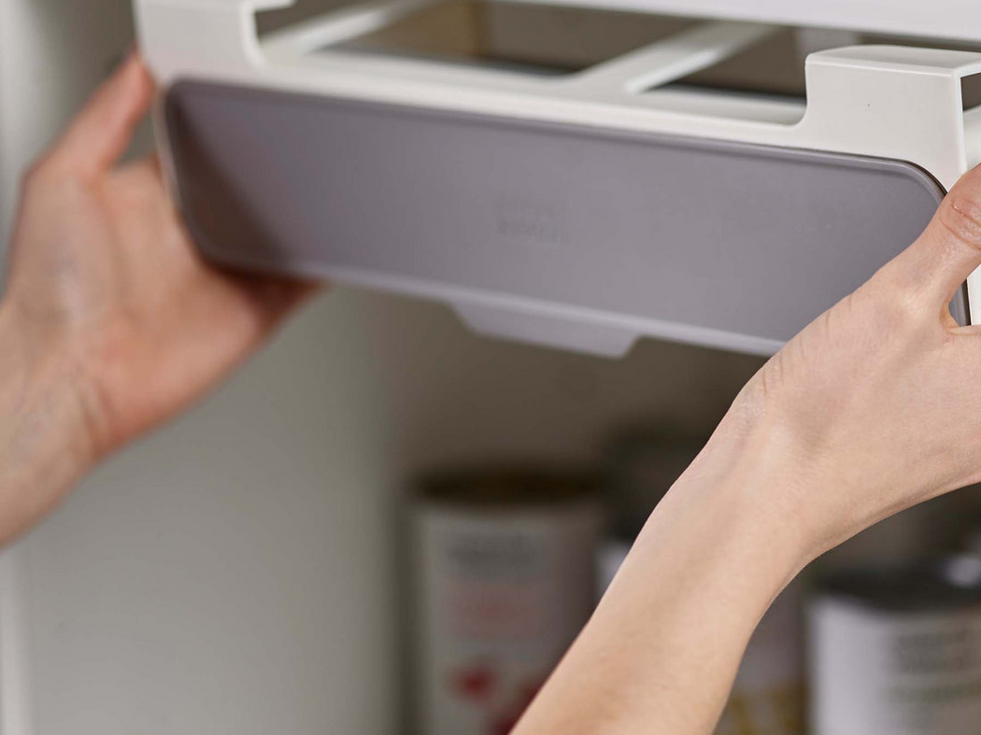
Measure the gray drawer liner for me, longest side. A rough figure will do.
about 0.26 meters
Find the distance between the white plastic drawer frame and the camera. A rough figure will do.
about 0.78 meters
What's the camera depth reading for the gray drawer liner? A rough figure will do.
about 0.82 meters
